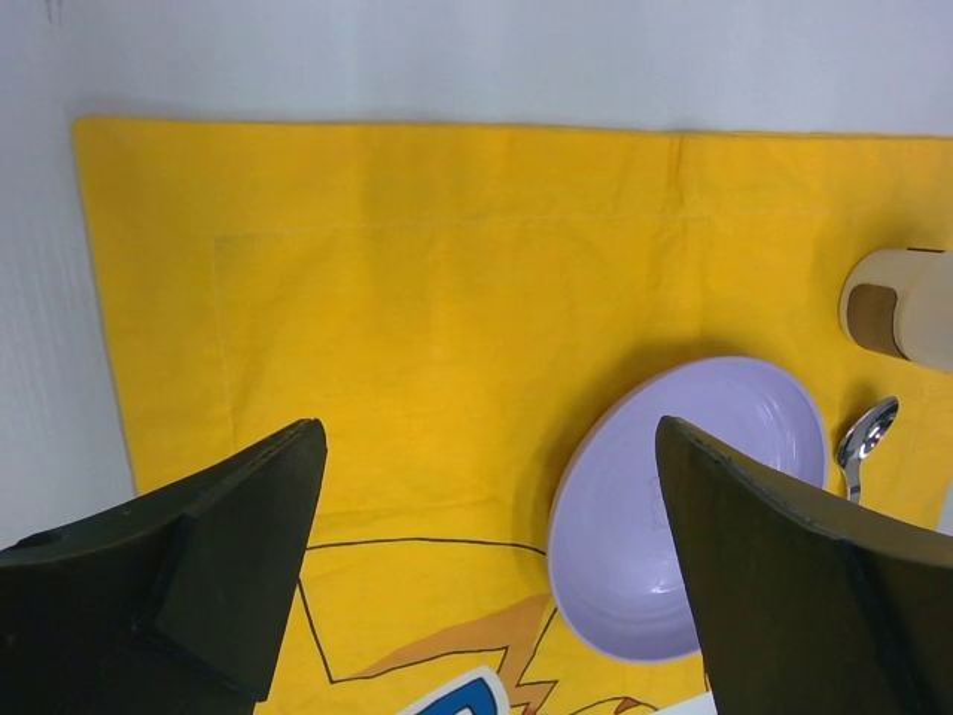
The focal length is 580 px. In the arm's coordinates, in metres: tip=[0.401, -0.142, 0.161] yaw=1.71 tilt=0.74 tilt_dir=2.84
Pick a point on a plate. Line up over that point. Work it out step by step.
Plate: pixel (614, 562)
Where the gripper would land: (385, 340)
Gap right in the image ≈ 0.135 m
Gap up in the image ≈ -0.149 m
Image right, in the arm's axes = (cos(yaw), sin(yaw)) = (cos(1.71), sin(1.71)) = (-0.139, 0.990)
Image up, in the arm's axes = (-sin(yaw), cos(yaw)) = (-0.990, -0.139)
Move = gap right × image right + gap up × image up = 0.135 × (-0.139, 0.990) + (-0.149) × (-0.990, -0.139) = (0.129, 0.154) m
Goal = tip + move = (0.401, -0.142) + (0.129, 0.154) = (0.530, 0.012) m
Length of the move = √(0.129² + 0.154²) = 0.201 m
Already lined up (within 0.02 m)? 0.201 ≥ 0.02, so no
